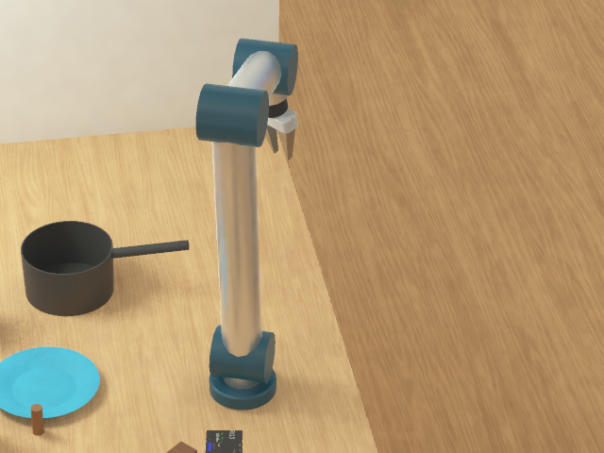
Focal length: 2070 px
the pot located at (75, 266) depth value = 462 centimetres
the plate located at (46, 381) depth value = 430 centimetres
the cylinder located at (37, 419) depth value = 414 centimetres
